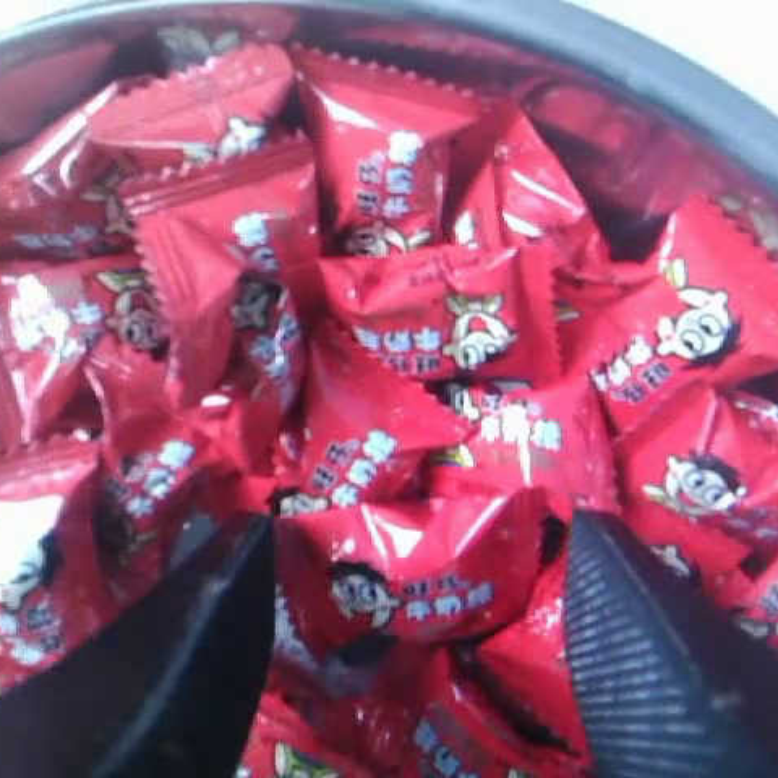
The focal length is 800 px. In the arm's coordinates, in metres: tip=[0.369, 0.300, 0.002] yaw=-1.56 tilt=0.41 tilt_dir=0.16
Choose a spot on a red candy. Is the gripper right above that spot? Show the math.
Red candy: pixel (384, 122)
Going straight down, the gripper lands at: (424, 562)
Error right in the picture ≈ -0.006 m
Error up in the picture ≈ 0.068 m
Picture right, in the arm's axes = (cos(yaw), sin(yaw)) = (cos(-1.56), sin(-1.56)) = (0.011, -1.000)
Picture up, in the arm's axes = (-sin(yaw), cos(yaw)) = (1.000, 0.011)
Move = error right · picture right + error up · picture up = -0.006 · (0.011, -1.000) + 0.068 · (1.000, 0.011) = (0.068, 0.007) m
Target = tip + move = (0.369, 0.300) + (0.068, 0.007) = (0.437, 0.307) m
Length of the move = √(0.068² + 0.007²) = 0.068 m
Lined up (within 0.02 m)? 0.068 ≥ 0.02, so no
